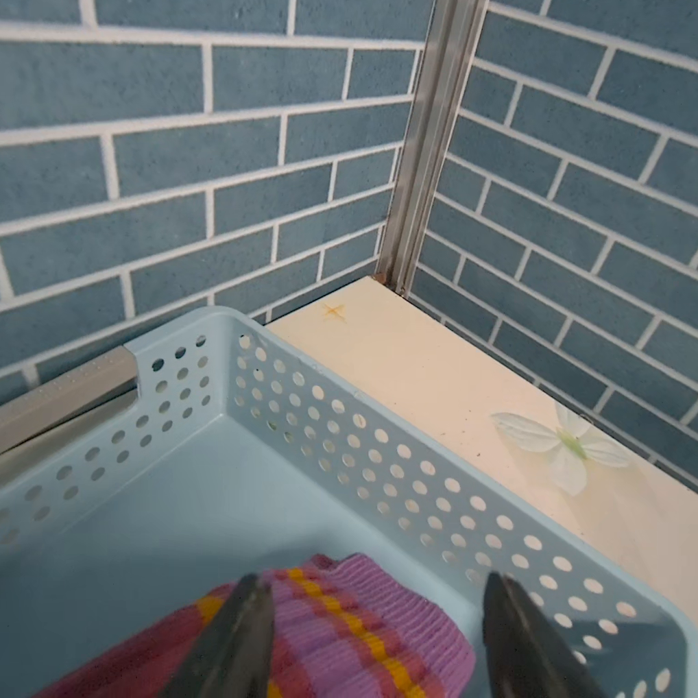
Along the approach direction, how far is the blue basket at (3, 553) past the fingertips?
a: 4.9 cm
b: 15.6 cm
c: 8.8 cm
c
Side offset from my fingertips to the blue basket?
a: right 18.1 cm
b: left 18.1 cm
b
